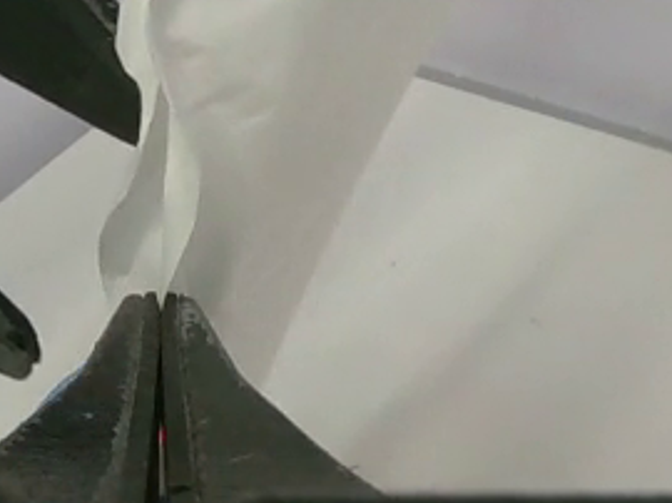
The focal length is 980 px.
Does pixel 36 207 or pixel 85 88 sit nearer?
pixel 85 88

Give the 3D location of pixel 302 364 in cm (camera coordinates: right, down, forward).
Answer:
(-2.3, 7.3, 63.9)

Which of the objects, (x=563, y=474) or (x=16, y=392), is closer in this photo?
(x=563, y=474)

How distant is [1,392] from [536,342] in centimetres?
36.0

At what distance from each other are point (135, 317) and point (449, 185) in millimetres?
615

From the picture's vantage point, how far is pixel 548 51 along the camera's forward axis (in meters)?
0.755

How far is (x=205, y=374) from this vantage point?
10.7 centimetres

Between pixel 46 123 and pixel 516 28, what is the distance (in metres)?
0.417

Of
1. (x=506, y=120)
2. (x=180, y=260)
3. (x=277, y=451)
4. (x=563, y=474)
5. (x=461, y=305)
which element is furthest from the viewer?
(x=506, y=120)

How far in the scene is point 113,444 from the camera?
0.086 meters

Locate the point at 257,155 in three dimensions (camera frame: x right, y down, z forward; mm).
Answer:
(-13, -15, 156)

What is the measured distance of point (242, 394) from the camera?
0.102 m

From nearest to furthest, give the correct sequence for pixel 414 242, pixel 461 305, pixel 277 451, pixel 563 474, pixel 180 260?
pixel 277 451 < pixel 180 260 < pixel 563 474 < pixel 461 305 < pixel 414 242

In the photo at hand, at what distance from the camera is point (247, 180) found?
15.6 cm

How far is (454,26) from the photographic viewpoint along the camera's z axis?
0.801 m

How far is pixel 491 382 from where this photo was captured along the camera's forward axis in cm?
60.7

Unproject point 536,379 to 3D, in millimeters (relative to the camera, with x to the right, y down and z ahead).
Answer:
(115, 75, 602)

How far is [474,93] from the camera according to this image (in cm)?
82.2

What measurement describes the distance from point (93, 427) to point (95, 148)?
2.581ft

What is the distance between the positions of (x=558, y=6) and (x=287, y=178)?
0.602m

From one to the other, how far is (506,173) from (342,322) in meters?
0.172

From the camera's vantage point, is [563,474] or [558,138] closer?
[563,474]

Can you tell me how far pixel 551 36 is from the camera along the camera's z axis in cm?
74.3
